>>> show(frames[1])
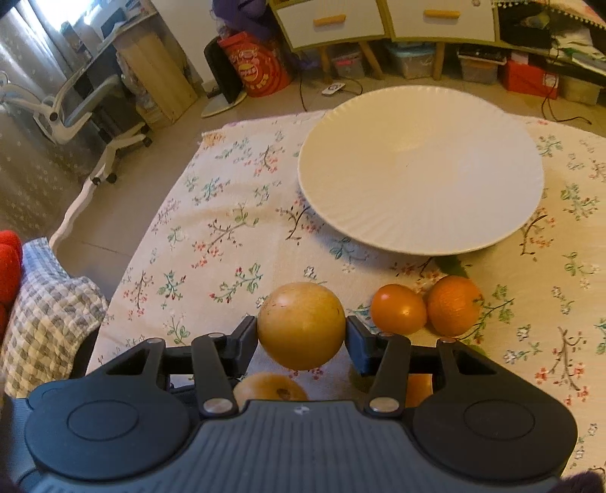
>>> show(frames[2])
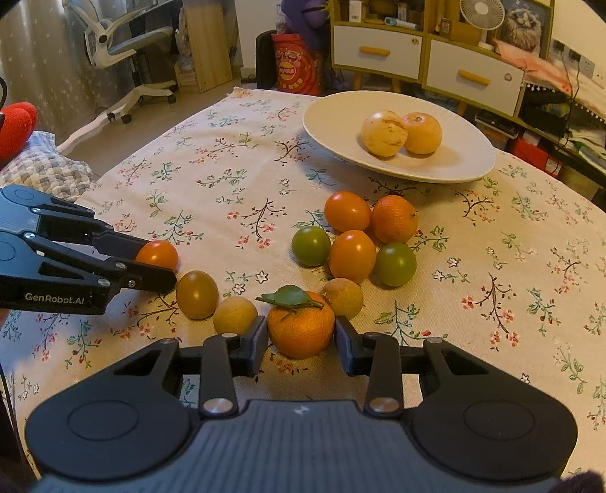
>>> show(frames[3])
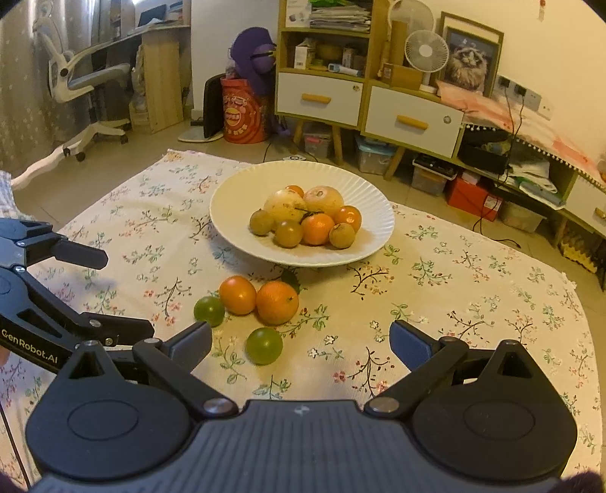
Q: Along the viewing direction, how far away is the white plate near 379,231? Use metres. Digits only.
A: 0.294
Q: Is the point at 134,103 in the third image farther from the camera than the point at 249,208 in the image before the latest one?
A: Yes
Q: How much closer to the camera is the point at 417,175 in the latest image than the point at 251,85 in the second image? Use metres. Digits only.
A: 0.348
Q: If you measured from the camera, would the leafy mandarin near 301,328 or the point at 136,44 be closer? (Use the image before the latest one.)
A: leafy mandarin near 301,328
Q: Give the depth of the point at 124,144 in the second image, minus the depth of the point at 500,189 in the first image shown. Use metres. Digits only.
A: 0.971
